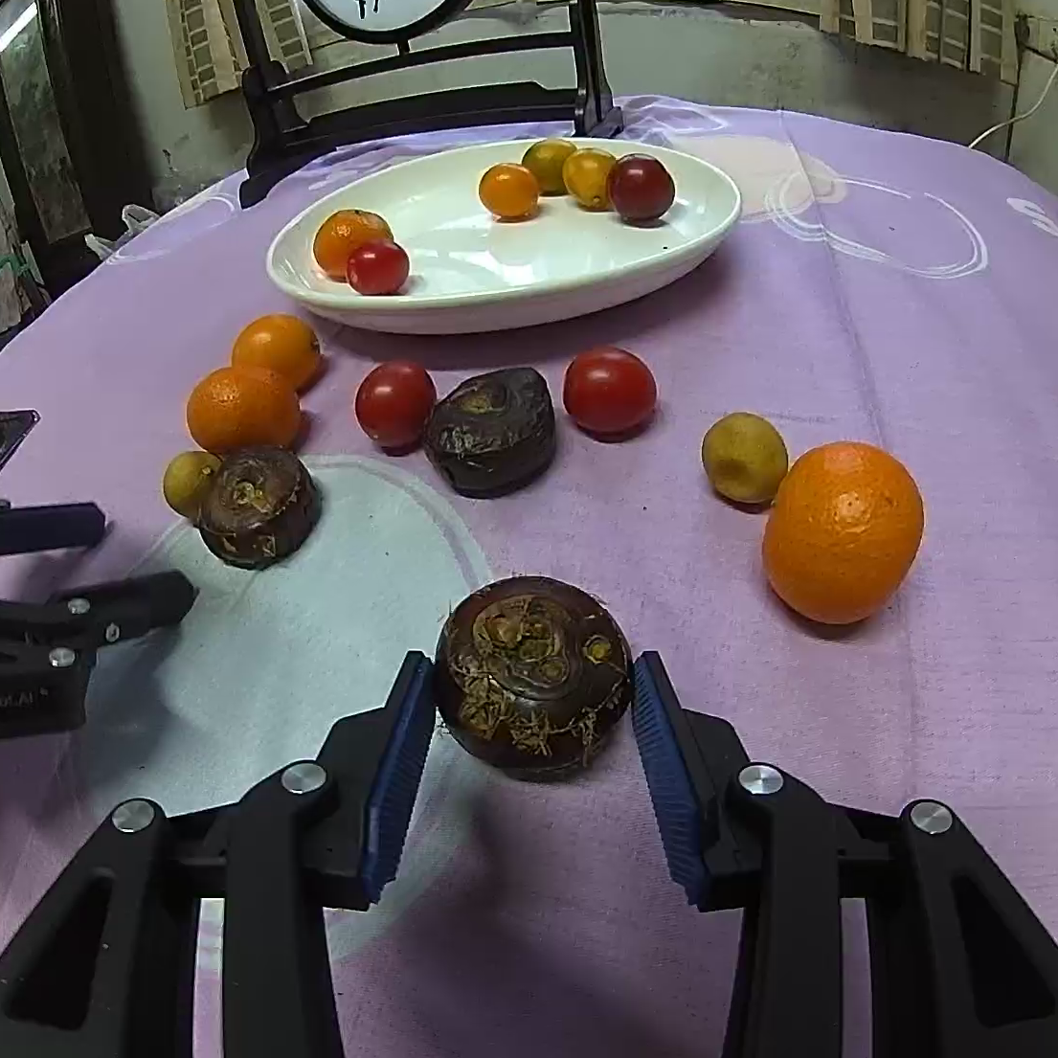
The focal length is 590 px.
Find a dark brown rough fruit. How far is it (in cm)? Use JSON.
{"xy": [533, 667], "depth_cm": 11.2}
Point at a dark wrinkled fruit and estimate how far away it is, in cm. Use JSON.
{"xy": [491, 434], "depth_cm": 17.7}
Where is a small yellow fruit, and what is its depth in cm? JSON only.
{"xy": [741, 447], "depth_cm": 16.2}
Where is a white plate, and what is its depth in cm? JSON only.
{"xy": [481, 274], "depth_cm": 28.0}
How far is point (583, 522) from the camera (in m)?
0.176
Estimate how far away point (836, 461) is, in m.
0.129
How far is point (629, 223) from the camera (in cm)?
30.2
